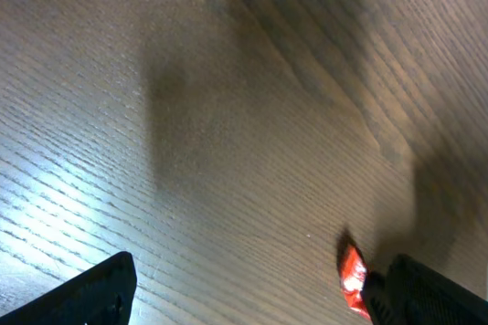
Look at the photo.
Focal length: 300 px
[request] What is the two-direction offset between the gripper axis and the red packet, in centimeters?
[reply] 7.7cm right and 10.9cm down
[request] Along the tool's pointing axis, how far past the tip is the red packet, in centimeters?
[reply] 10.7cm
